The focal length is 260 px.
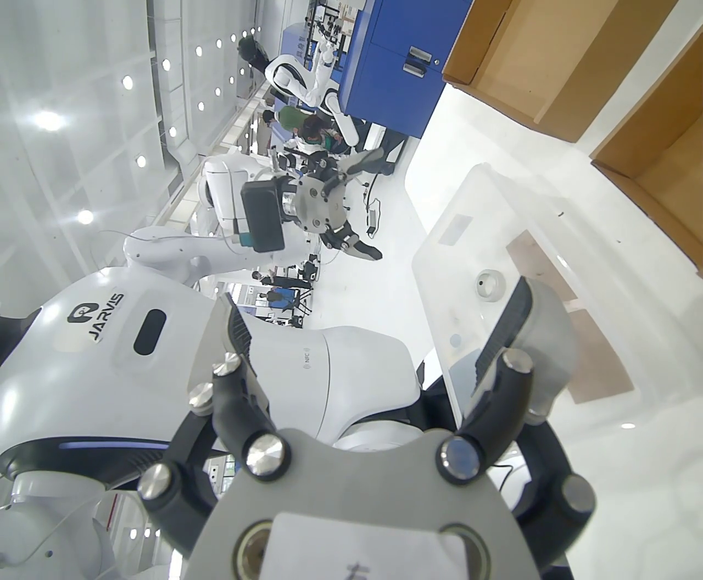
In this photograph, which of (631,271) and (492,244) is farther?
(492,244)

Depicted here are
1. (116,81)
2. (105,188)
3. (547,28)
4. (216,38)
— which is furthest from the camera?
(216,38)

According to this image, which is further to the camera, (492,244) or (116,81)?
(116,81)

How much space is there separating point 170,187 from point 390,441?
6147mm

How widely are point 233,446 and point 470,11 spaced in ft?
2.183

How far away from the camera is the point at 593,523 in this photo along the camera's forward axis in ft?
0.760

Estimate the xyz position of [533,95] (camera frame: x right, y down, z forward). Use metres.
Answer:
(0.252, -0.268, 0.369)

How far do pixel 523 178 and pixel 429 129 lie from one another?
1.167 ft

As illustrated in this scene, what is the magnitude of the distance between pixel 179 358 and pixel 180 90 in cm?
603.0

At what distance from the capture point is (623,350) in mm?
234

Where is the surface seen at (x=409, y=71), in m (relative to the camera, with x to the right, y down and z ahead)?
(0.219, -0.911, 1.118)

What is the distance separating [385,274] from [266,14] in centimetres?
632.8

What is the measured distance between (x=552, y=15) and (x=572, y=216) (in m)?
0.314

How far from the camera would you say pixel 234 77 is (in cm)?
544.5

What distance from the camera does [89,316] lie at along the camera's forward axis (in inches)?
11.54

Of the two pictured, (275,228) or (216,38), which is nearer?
(275,228)

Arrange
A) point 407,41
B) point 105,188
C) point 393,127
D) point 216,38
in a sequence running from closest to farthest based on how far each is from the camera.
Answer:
point 407,41
point 393,127
point 105,188
point 216,38

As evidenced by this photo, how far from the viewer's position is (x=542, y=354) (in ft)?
0.260

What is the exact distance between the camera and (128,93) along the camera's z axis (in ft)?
11.503

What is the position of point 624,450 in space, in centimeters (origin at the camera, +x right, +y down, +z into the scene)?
(24.4, 15.9, 22.5)

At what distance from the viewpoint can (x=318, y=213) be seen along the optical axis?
1.069 ft

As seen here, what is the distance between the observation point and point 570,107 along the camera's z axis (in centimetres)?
27.3

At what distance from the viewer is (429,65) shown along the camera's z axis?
1.117 m
